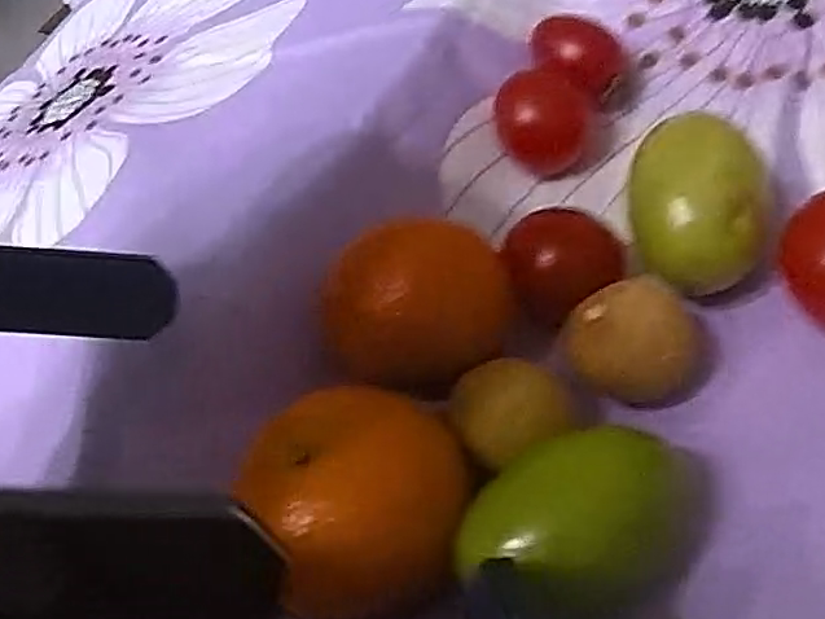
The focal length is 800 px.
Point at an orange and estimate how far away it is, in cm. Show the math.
Position in the image: (360, 483)
Edge pixels: (313, 394), (409, 609)
Size in the image = sqrt((409 - 313)^2 + (609 - 394)^2) = 235 px
Actual size: about 4.3 cm
Depth = focal length * actual size / size in the image = 800 * 4.3 / 235 = 14.6 cm
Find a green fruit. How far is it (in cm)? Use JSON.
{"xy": [698, 179], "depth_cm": 14.8}
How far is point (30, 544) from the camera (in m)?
0.067
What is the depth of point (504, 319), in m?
0.160
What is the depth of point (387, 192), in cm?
20.4
